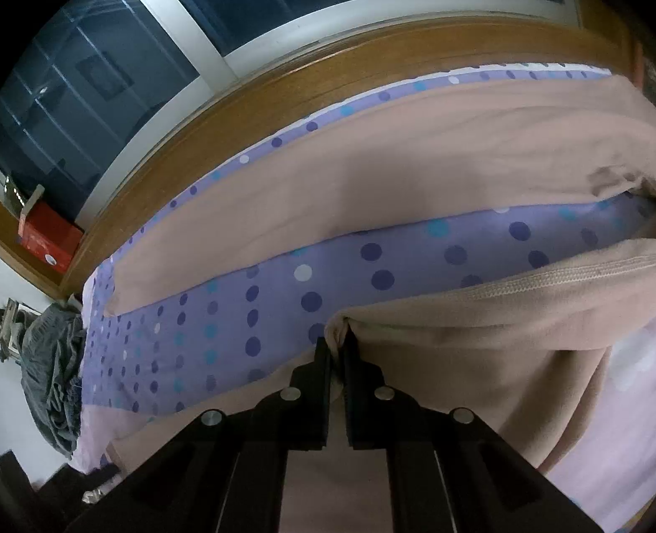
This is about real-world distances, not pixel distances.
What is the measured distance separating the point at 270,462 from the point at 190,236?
24.6 cm

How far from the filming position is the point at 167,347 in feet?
0.609

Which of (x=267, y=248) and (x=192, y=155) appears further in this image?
(x=192, y=155)

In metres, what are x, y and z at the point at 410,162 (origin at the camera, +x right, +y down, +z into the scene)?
(0.059, -0.075, 0.168)

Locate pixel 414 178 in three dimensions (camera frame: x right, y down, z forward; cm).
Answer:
(5.8, -5.9, 15.9)

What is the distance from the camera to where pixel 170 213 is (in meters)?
0.290

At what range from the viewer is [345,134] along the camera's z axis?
0.215 meters

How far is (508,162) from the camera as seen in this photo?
5.30 inches

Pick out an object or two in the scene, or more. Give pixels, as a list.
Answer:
- wooden window sill (327, 80)
- ribbed band (557, 272)

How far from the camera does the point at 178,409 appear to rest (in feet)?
0.484

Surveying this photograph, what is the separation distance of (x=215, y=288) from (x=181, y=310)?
0.147ft

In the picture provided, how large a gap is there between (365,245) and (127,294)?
31.8 centimetres

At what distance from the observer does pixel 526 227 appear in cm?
11.2

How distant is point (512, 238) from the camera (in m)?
0.114

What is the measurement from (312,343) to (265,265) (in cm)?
7.0

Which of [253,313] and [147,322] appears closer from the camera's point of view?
[253,313]

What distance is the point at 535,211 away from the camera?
11.3cm

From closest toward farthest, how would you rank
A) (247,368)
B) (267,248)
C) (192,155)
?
(247,368), (267,248), (192,155)
